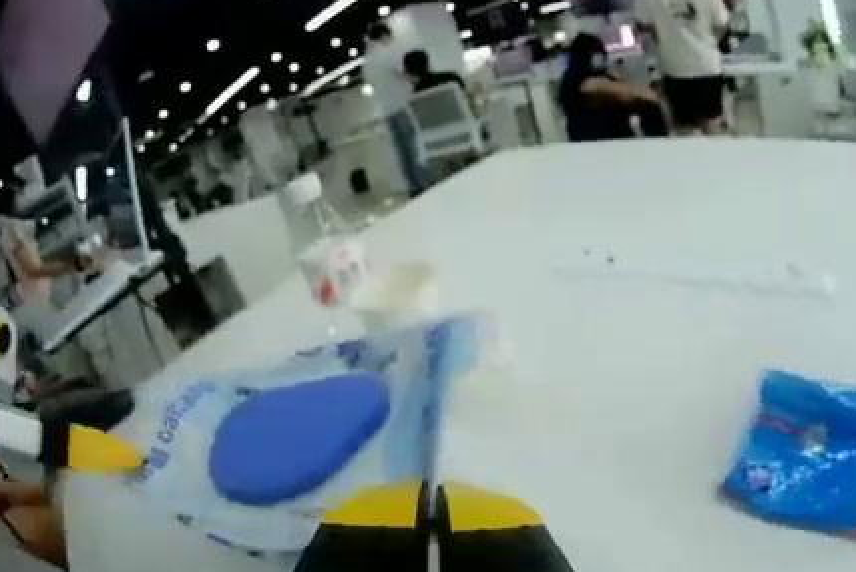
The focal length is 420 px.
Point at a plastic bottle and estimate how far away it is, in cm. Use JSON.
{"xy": [327, 248], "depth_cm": 35.4}
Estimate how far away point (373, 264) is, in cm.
62.0
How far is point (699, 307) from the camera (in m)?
0.30
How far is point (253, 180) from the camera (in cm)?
448.5
